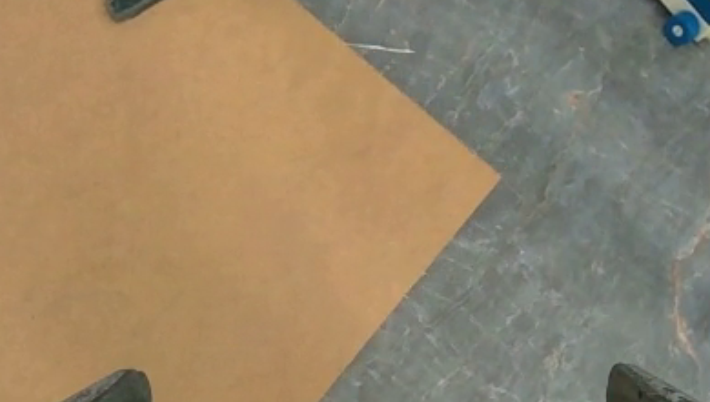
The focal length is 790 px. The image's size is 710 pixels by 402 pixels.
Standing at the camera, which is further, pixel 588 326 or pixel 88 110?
pixel 588 326

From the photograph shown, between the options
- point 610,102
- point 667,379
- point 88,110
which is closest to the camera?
point 88,110

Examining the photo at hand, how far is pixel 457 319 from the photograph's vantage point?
52.9 cm

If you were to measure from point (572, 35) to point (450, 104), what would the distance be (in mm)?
142

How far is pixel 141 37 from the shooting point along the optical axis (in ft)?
1.379

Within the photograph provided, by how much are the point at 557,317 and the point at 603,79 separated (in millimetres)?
225

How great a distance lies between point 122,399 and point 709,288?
1.809 feet

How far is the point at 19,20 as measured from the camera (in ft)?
1.389

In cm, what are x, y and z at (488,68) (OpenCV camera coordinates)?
(10.7, -10.4, 63.8)

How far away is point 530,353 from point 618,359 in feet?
0.219

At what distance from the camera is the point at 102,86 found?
16.34 inches

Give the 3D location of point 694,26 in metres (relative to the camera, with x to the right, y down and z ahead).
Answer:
(0.292, -0.149, 0.682)

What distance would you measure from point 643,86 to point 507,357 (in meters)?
0.284

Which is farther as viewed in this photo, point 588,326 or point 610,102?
point 610,102

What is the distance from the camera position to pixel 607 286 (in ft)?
1.859

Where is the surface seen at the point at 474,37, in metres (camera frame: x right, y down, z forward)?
(0.097, -0.130, 0.650)

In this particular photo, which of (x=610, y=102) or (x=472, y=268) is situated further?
(x=610, y=102)

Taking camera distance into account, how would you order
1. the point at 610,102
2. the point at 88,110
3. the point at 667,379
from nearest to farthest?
the point at 88,110, the point at 667,379, the point at 610,102

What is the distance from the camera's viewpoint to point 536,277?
0.557 meters

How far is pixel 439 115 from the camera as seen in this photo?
606 millimetres

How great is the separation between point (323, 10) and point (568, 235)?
255 mm

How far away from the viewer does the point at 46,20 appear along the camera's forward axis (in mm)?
423

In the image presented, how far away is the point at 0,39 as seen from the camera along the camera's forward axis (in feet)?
1.383
